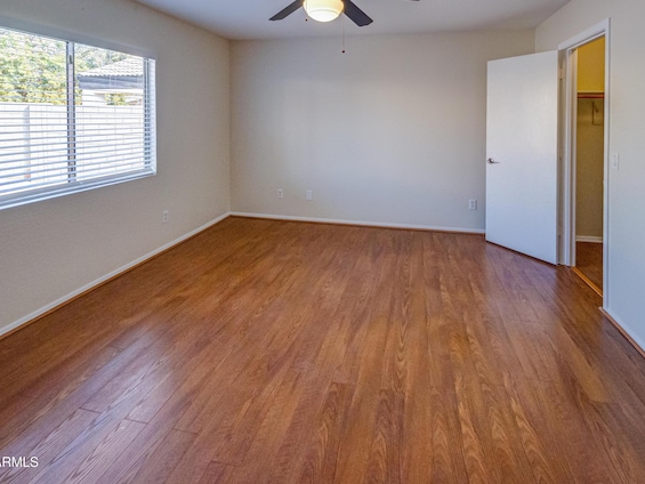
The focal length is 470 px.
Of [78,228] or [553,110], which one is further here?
[553,110]

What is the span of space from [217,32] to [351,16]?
261 centimetres

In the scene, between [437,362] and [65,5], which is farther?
[65,5]

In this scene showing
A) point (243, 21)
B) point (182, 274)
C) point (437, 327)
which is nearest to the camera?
point (437, 327)

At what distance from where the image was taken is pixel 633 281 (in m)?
2.93

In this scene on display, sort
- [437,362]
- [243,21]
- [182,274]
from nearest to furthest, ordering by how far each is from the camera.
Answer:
[437,362] < [182,274] < [243,21]

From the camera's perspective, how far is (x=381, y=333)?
299 centimetres

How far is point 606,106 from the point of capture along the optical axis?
3.30m

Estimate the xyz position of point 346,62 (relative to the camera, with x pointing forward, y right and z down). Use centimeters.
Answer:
(596, 30, -227)

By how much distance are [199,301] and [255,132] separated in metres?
3.54

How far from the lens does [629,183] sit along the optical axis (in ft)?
9.80

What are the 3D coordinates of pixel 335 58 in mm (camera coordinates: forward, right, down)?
(5996, 159, -2328)

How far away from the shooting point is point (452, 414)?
6.97 ft

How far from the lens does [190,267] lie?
4.38 meters

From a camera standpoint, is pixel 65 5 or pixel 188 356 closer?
pixel 188 356

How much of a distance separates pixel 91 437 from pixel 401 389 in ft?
4.59

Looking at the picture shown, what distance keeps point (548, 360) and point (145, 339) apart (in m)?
2.35

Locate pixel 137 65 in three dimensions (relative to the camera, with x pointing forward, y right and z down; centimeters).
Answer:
(434, -170, -162)

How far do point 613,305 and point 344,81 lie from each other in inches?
162

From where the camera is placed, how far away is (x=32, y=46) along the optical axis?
10.3ft

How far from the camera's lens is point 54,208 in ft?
10.9

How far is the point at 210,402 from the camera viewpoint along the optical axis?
221 cm

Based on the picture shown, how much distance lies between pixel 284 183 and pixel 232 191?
787mm
